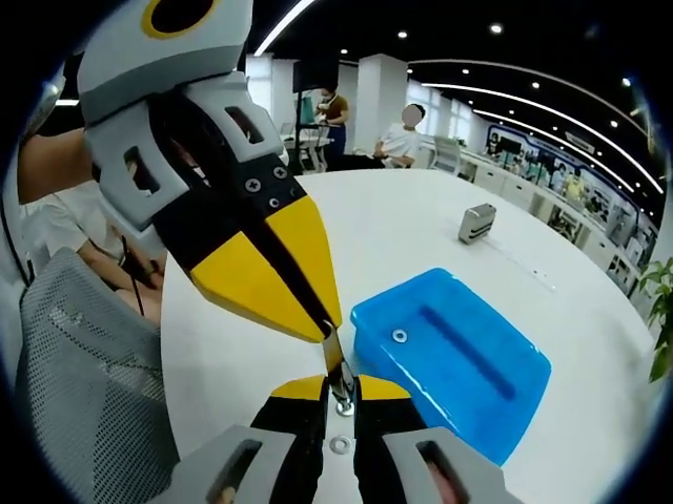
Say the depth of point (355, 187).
Maybe 59.4 cm.

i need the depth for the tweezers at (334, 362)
Approximately 8.5 cm.

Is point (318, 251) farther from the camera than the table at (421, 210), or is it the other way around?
The more distant is the table at (421, 210).

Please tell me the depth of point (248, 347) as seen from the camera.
Point (248, 347) sits about 19.5 cm away.

